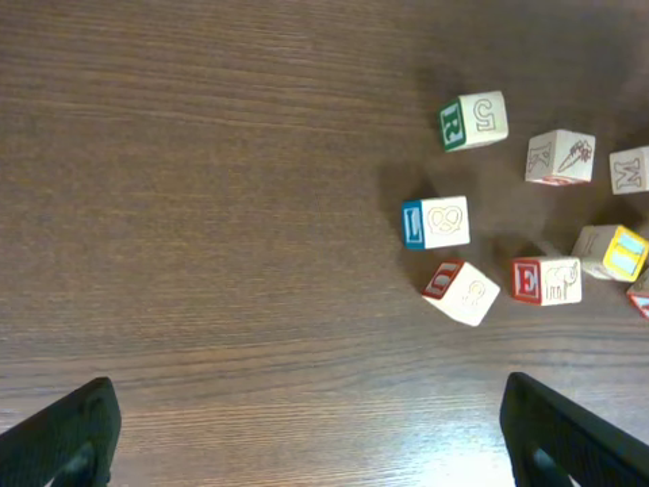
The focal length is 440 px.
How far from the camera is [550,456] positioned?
0.254 ft

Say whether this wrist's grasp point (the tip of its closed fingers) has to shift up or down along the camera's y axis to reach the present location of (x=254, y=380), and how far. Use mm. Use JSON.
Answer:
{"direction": "down", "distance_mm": 53}

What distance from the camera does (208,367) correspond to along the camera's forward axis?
27.1cm

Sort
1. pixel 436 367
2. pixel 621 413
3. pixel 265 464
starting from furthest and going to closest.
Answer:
pixel 621 413
pixel 436 367
pixel 265 464

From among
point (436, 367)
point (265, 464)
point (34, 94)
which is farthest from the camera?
point (436, 367)

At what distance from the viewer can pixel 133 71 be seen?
0.26 metres

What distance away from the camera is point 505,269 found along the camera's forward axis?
316 mm

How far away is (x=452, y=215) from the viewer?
27.2 cm

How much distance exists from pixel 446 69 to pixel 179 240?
214 millimetres

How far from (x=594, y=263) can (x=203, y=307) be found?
0.869ft

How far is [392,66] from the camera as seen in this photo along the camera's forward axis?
0.972 feet

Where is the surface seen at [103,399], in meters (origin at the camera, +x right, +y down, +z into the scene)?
(-0.045, 0.031, 0.087)

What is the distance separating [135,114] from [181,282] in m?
0.10

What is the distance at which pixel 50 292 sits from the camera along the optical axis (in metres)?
0.25

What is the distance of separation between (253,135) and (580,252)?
0.25m

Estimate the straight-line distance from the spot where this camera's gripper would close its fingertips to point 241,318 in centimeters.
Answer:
18.7

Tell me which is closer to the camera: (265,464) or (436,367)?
(265,464)

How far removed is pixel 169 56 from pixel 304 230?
13.5 centimetres

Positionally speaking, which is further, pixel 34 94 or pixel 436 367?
pixel 436 367

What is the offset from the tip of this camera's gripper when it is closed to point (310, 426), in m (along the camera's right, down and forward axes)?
(-0.006, 0.086, 0.190)

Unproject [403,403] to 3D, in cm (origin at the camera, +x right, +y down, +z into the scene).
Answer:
(5.4, 10.9, 30.0)

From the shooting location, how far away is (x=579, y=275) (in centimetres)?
29.4

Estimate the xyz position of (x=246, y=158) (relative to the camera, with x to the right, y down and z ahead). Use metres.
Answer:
(-0.049, -0.053, 0.275)

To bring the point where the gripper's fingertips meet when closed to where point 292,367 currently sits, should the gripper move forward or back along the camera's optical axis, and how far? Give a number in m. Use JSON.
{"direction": "forward", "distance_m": 0.187}

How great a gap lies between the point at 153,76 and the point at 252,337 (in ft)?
0.56

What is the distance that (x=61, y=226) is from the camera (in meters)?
0.25

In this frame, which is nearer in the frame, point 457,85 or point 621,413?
point 457,85
